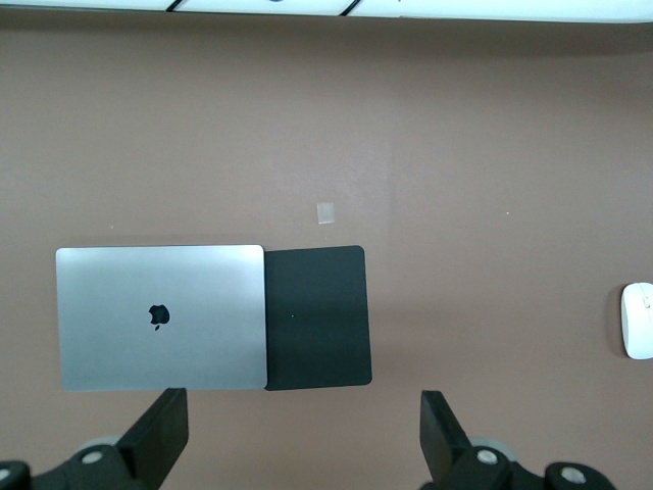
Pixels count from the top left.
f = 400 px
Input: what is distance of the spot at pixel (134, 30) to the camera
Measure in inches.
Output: 22.5 in
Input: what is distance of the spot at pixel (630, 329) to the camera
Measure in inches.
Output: 22.2 in
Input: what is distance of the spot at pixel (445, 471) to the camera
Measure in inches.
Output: 4.5 in
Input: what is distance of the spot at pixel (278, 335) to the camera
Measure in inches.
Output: 22.9 in
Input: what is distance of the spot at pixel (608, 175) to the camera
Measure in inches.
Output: 22.7 in
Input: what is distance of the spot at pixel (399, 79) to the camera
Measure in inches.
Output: 22.5 in
